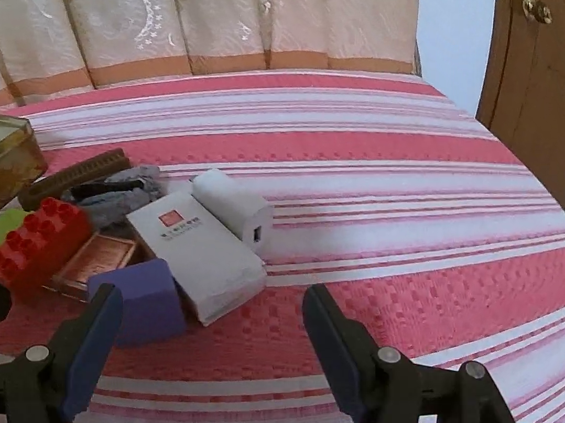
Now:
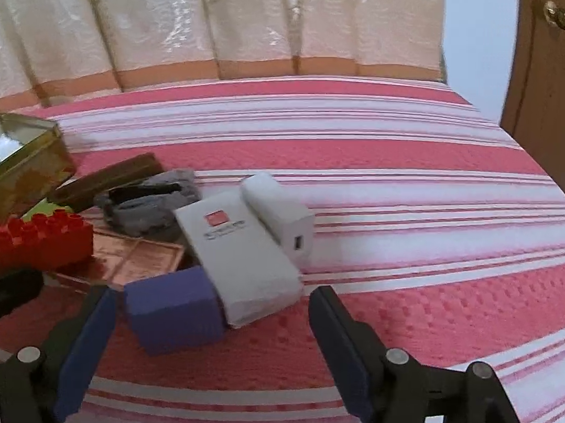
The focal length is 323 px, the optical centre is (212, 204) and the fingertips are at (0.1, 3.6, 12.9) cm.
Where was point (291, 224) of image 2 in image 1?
[251, 216]
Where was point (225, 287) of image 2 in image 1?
[185, 280]
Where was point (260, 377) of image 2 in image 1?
[224, 368]
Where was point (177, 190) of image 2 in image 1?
[138, 187]
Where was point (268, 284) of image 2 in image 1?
[236, 277]
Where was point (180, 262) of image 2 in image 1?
[131, 257]
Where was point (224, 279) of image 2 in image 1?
[184, 272]
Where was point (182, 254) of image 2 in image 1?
[134, 249]
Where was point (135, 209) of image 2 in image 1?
[96, 206]
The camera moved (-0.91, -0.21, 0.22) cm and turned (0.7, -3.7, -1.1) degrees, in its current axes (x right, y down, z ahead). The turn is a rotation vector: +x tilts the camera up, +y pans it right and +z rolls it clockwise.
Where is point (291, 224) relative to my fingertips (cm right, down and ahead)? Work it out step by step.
Same point in image 1: (251, 216)
Lens distortion: small
With the camera's turn undone = (251, 216) rotated by (-0.7, 3.7, 1.1) degrees = (272, 221)
Shift in x = 272 − 291 = -19 px
Pixels from centre = 272 − 212 = 60 px
Depth = (focal length × move right − pixels from centre × move ahead) / shift = (323 × (-0.91) − 60 × 0.22) / (-19) = (-293.93 − 13.2) / (-19) = -307.13 / (-19) = 16.2 cm
Right of the camera = (x − centre x) × depth / focal length = (291 − 212) × 16.2 / 323 = 4.0 cm
Down from the camera = (y − centre y) × depth / focal length = (224 − 204) × 16.2 / 323 = 1.0 cm
Offset = (right, down, depth) − fingertips = (4.0, 1.0, 16.2) − (0.1, 3.6, 12.9) = (3.9, -2.6, 3.3) cm
Between the fingers? no
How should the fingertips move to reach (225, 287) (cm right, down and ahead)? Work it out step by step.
Same point in image 1: (185, 280)
Lens distortion: small
With the camera's turn undone = (185, 280) rotated by (-0.7, 3.7, 1.1) degrees = (204, 284)
Shift in x = 204 − 225 = -21 px
Pixels from centre = 204 − 212 = -8 px
Depth = (focal length × move right − pixels from centre × move ahead) / shift = (323 × (-0.91) − (-8) × 0.22) / (-21) = (-293.93 − (-1.76)) / (-21) = -292.17 / (-21) = 13.9 cm
Right of the camera = (x − centre x) × depth / focal length = (225 − 212) × 13.9 / 323 = 0.6 cm
Down from the camera = (y − centre y) × depth / focal length = (287 − 204) × 13.9 / 323 = 3.6 cm
Offset = (right, down, depth) − fingertips = (0.6, 3.6, 13.9) − (0.1, 3.6, 12.9) = (0.5, 0.0, 1.0) cm
Between the fingers? maybe
